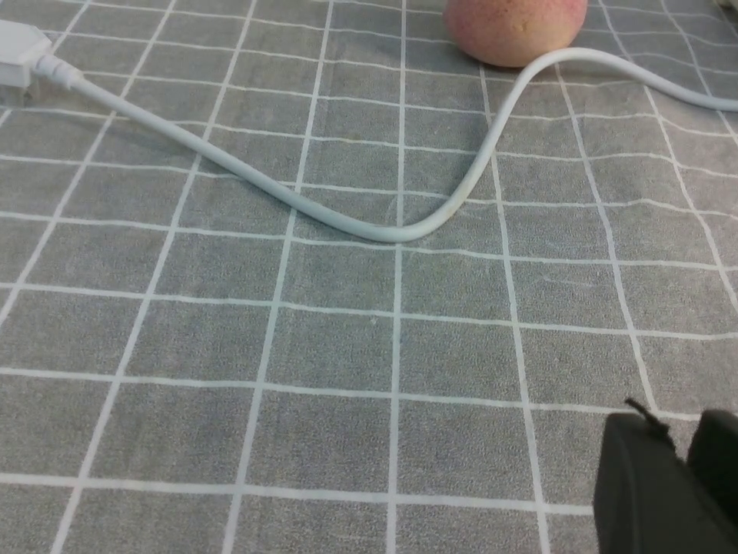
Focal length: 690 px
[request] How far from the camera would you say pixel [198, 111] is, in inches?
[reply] roughly 12.9in
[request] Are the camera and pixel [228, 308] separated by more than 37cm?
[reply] no
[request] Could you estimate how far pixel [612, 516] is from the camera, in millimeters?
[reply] roughly 103mm
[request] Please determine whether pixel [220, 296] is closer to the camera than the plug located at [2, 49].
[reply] yes
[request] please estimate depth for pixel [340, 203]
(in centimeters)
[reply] roughly 29.4cm
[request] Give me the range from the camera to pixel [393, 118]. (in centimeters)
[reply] roughly 35.0cm
